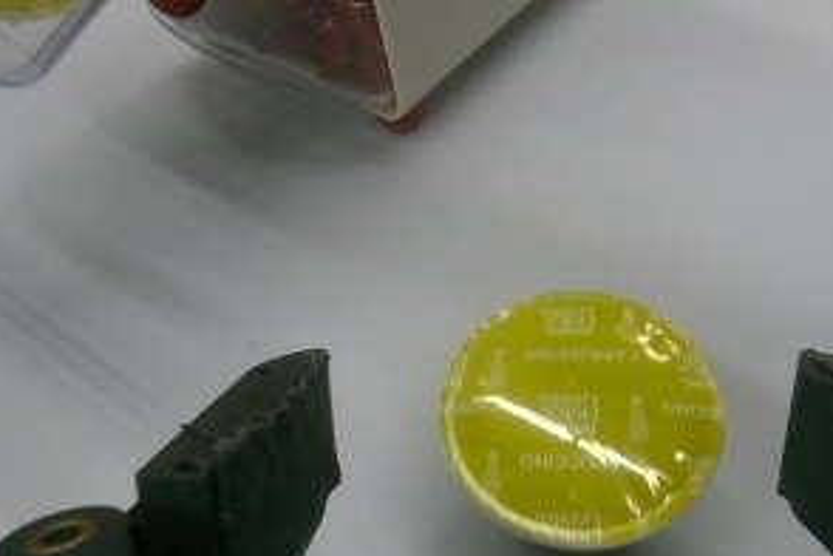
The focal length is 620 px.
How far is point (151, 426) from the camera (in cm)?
16.2
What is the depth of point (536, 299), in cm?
14.1
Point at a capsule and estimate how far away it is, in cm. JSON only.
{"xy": [582, 418], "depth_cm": 12.4}
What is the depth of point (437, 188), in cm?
20.2
